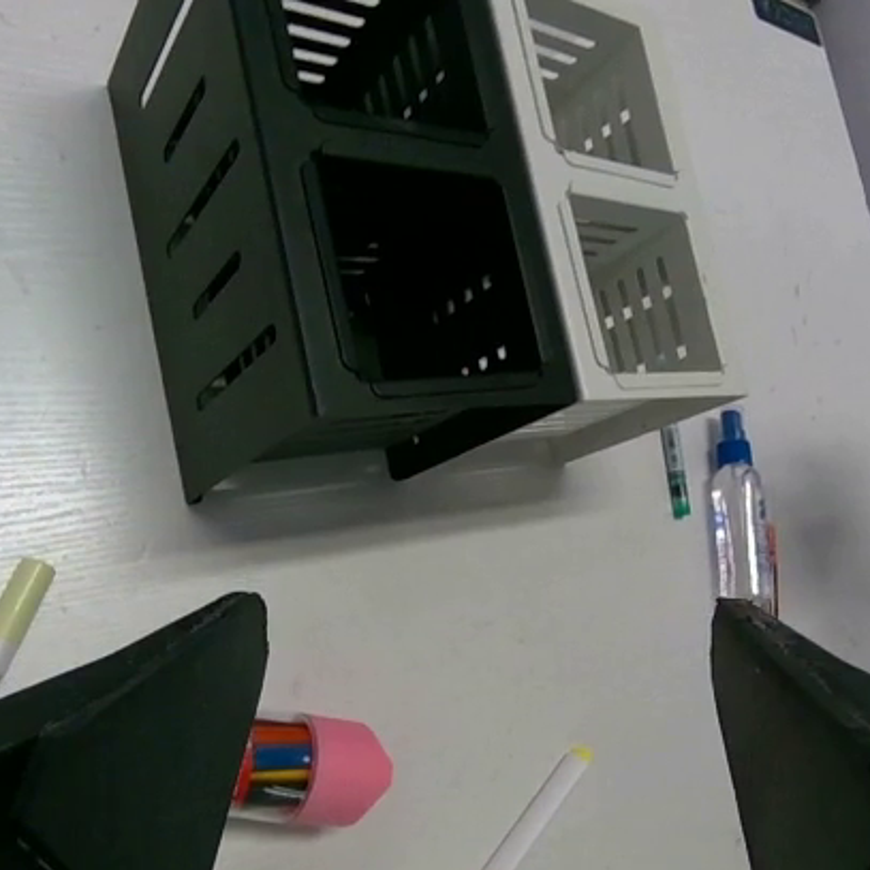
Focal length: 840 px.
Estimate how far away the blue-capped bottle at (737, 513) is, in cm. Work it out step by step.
Real size ≈ 3.4 cm
Edges: (713, 515), (766, 511)
Apparent size = √((766 - 713)² + (515 - 511)²) = 53 px
Depth = focal length · real size / apparent size = 840 · 3.4 / 53 = 53.9 cm
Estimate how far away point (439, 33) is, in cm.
32.0
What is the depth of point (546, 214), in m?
0.319
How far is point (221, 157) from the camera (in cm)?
27.2
